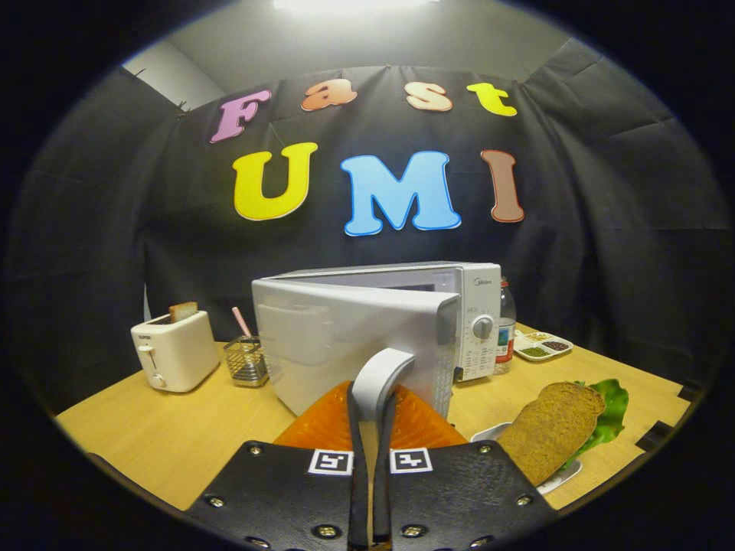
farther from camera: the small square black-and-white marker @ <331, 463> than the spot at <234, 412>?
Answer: No.
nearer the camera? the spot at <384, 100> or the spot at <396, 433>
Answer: The spot at <396, 433>.
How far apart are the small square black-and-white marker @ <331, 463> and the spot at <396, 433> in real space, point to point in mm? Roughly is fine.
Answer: Around 37 millimetres.
